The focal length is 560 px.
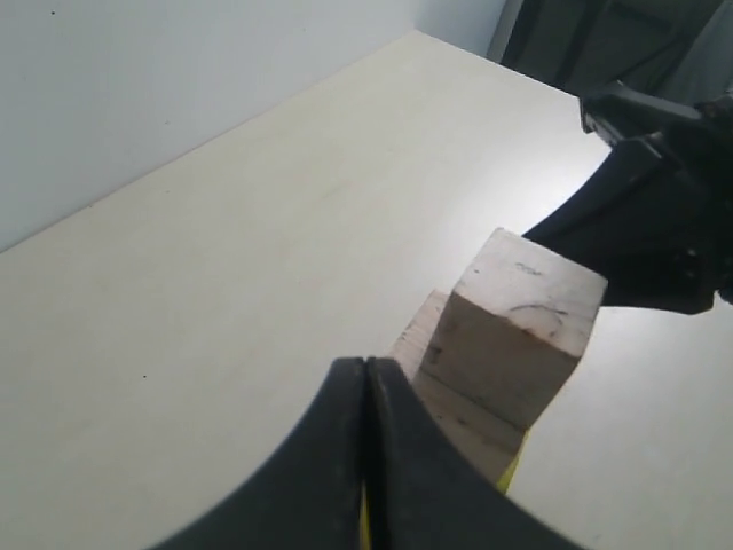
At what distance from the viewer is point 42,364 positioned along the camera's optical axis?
0.376 m

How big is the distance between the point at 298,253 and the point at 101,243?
160 mm

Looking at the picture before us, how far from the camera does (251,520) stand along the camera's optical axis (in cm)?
6.3

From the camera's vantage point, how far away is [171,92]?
1.683 feet

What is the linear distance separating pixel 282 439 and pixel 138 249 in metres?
0.206

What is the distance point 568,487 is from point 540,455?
0.026 metres

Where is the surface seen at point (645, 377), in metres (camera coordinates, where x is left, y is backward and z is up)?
(-0.230, -0.465, -0.105)

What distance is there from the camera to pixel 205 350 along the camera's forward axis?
405 millimetres

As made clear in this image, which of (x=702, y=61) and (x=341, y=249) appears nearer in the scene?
(x=341, y=249)

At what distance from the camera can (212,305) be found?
43.6 centimetres

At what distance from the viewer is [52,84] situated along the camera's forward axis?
408 mm

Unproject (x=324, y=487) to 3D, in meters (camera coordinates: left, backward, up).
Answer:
(0.005, -0.071, -0.030)

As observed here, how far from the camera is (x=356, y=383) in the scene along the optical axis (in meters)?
0.102

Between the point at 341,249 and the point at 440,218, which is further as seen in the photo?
the point at 440,218

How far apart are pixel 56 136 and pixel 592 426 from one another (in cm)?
45.6

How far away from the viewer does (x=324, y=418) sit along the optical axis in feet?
0.294

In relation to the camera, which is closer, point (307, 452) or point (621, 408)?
point (307, 452)

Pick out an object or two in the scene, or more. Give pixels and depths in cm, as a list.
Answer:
- medium cube (457,416): 18.5 cm
